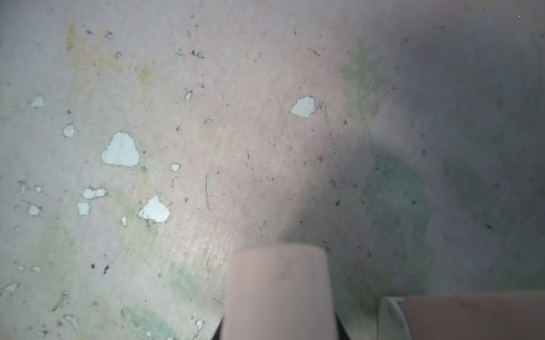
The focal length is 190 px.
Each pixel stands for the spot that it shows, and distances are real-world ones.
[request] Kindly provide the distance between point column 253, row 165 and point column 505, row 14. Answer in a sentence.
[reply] I'd say 13.6 centimeters.
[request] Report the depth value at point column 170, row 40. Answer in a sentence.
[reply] Its depth is about 10.0 centimeters.
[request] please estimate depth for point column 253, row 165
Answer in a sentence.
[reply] I'd say 10.0 centimeters.
